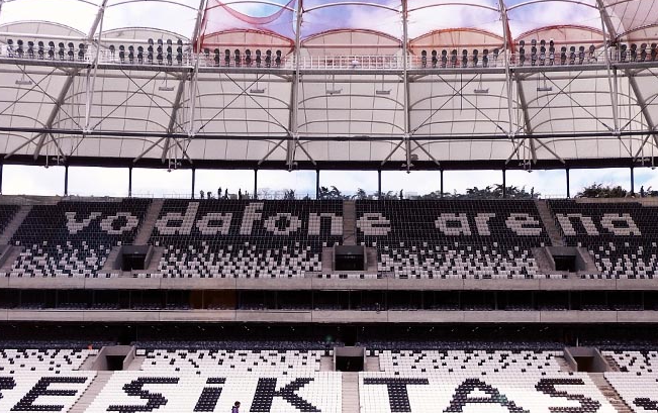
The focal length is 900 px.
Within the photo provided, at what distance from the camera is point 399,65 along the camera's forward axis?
51.1 meters

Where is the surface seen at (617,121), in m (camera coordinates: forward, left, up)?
(46.48, -14.87, 4.38)

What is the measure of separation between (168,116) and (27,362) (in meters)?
18.2

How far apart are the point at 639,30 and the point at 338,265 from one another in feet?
71.9

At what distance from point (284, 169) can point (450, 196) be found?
39.6 feet

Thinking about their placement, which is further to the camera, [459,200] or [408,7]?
[459,200]

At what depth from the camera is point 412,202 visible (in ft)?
207

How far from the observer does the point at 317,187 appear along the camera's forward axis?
64.0 metres

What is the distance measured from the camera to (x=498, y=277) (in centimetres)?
5261

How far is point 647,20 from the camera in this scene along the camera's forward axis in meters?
49.8

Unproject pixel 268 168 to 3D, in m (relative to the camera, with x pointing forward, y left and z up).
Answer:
(64.82, 4.34, 2.75)

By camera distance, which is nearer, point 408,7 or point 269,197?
point 408,7

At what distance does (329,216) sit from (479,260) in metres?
11.4

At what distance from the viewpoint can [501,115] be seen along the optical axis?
57846 millimetres

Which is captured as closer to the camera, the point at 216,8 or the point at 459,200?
the point at 216,8

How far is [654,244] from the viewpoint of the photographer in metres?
56.0

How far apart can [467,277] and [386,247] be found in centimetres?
593

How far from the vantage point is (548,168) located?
64253 mm

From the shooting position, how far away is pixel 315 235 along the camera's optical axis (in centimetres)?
5793

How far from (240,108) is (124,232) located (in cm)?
1098

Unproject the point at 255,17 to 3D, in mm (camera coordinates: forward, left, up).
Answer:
(51147, 4154, 10649)
